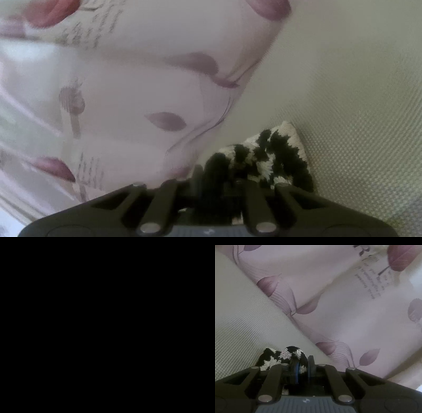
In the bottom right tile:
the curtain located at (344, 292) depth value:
318 millimetres
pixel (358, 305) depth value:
333 millimetres
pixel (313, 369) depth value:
105 millimetres
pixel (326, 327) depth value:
380 millimetres
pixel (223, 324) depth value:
181 millimetres
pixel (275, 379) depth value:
76 millimetres
